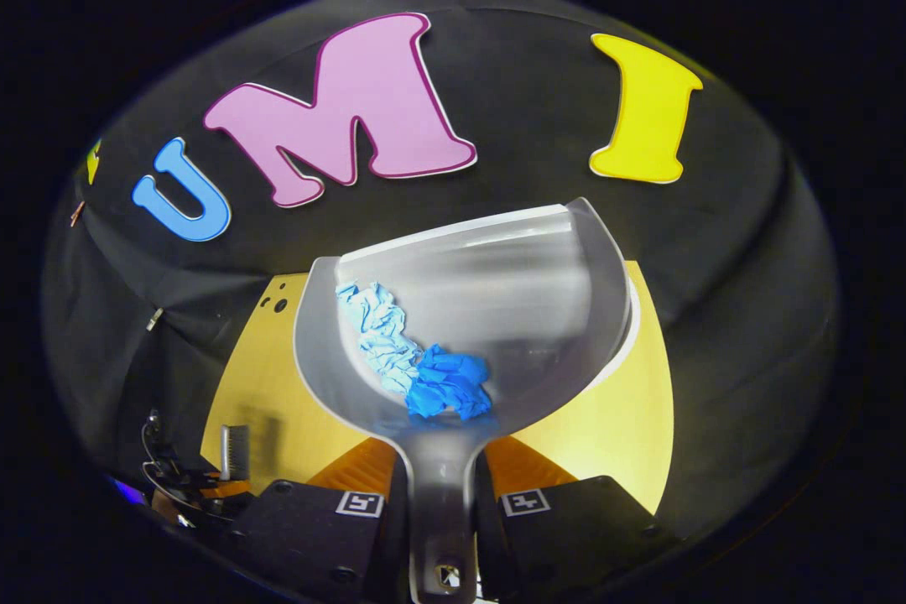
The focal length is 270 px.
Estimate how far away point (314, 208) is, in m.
0.43
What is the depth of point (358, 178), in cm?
35.6
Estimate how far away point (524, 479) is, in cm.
7.9
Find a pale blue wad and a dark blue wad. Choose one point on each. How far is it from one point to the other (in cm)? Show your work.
Pale blue wad: pixel (377, 331), depth ≈ 18.8 cm
Dark blue wad: pixel (446, 387), depth ≈ 15.3 cm
Offset across the image ≈ 5.9 cm
Depth offset = 18.8 − 15.3 = 3.5 cm
Total distance = √(offset across the image² + depth offset²) = √(5.9² + 3.5²) = 6.9 cm
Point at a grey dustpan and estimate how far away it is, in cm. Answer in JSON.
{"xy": [526, 277], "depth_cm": 17.3}
